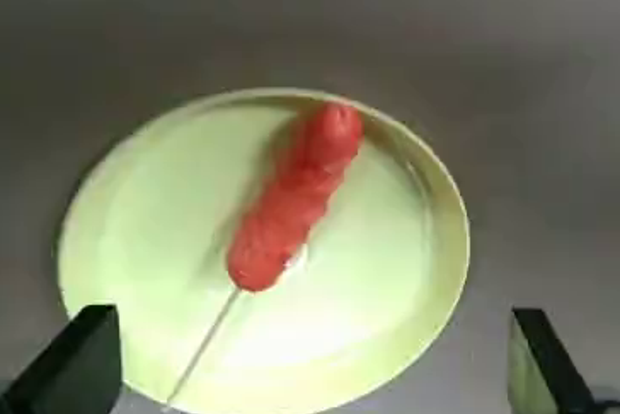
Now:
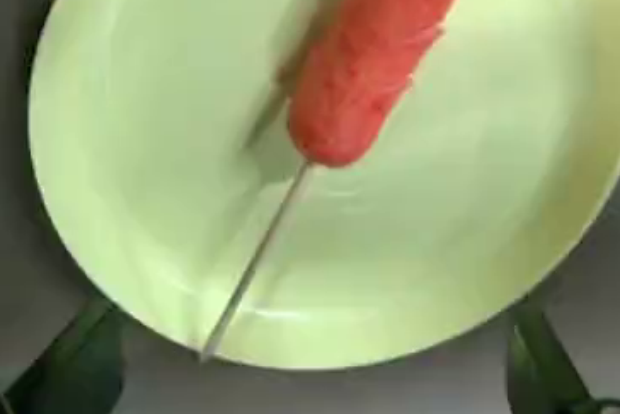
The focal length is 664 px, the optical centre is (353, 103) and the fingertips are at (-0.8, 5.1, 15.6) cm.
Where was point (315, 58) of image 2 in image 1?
[242, 227]
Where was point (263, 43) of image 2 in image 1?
[215, 209]
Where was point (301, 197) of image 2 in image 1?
[237, 304]
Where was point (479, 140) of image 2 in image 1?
[368, 267]
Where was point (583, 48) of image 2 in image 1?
[435, 216]
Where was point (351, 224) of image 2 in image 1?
[274, 320]
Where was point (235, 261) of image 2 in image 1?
[191, 346]
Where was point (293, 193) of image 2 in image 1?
[230, 305]
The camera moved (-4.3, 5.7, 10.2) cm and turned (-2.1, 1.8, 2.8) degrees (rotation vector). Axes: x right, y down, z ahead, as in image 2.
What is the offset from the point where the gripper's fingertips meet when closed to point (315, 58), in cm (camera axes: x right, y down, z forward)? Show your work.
In image 1: (242, 227)
Lens distortion: small
Corrected for the turn = (242, 227) rotated by (2.1, -1.8, -2.8) degrees = (227, 208)
Parallax in y = 208 - 58 = 150 px
Pixels from centre = 208 - 103 = 105 px
Depth = (focal length * move down - pixels from centre * move ahead) / parallax = (664 * 5.7 - 105 * 10.2) / 150 = (3784.8 - 1071) / 150 = 2713.8 / 150 = 18.1 cm
Right of the camera = (x - centre x) * depth / focal length = (315 - 353) * 18.1 / 664 = -1.0 cm
Down from the camera = (y - centre y) * depth / focal length = (58 - 103) * 18.1 / 664 = -1.2 cm
From the fingertips = (right, down, depth) - fingertips = (-1.0, -1.2, 18.1) - (-0.8, 5.1, 15.6) = (-0.2, -6.3, 2.5) cm
Between the fingers? no
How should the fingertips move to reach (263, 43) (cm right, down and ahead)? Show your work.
In image 1: (215, 209)
Lens distortion: small
Corrected for the turn = (215, 209) rotated by (2.1, -1.8, -2.8) degrees = (199, 192)
Parallax in y = 192 - 43 = 149 px
Pixels from centre = 192 - 103 = 89 px
Depth = (focal length * move down - pixels from centre * move ahead) / parallax = (664 * 5.7 - 89 * 10.2) / 149 = (3784.8 - 907.8) / 149 = 2877 / 149 = 19.3 cm
Right of the camera = (x - centre x) * depth / focal length = (263 - 353) * 19.3 / 664 = -2.6 cm
Down from the camera = (y - centre y) * depth / focal length = (43 - 103) * 19.3 / 664 = -1.7 cm
From the fingertips = (right, down, depth) - fingertips = (-2.6, -1.7, 19.3) - (-0.8, 5.1, 15.6) = (-1.8, -6.8, 3.7) cm
Between the fingers? no
